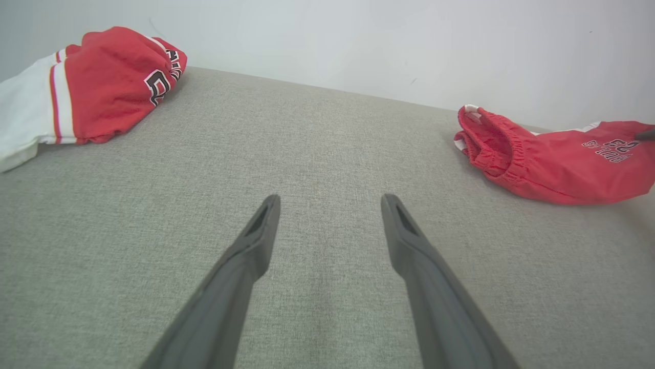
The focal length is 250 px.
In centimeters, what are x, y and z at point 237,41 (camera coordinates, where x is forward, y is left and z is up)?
(55.4, 20.7, 35.0)

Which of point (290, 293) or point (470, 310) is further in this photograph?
point (290, 293)

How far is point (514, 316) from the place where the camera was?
7.71 inches

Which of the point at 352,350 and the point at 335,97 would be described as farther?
the point at 335,97

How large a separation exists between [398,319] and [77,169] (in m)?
0.302

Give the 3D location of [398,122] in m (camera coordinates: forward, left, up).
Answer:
(0.379, -0.108, 0.112)

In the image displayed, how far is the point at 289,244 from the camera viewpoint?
19.8 cm

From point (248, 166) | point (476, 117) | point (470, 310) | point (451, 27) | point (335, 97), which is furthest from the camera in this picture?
point (451, 27)

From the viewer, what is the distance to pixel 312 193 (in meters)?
0.235

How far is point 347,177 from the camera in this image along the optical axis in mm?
258

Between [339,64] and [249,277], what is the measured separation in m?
0.623

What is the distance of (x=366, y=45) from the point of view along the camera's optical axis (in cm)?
57.1

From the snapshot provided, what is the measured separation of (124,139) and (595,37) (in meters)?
0.988

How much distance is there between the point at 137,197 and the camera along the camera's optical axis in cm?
20.3

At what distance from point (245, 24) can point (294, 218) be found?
20.90 inches

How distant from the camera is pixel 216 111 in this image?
1.018 feet

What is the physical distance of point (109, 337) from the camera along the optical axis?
14.1cm

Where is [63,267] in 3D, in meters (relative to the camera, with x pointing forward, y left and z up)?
(0.158, 0.182, -0.050)

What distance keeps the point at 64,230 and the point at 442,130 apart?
44.8cm

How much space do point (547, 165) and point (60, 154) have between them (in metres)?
0.501

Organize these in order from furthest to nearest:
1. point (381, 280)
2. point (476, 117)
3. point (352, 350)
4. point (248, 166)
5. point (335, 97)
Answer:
point (335, 97), point (476, 117), point (248, 166), point (381, 280), point (352, 350)

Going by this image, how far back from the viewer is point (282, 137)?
289 millimetres

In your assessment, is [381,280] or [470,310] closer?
[470,310]
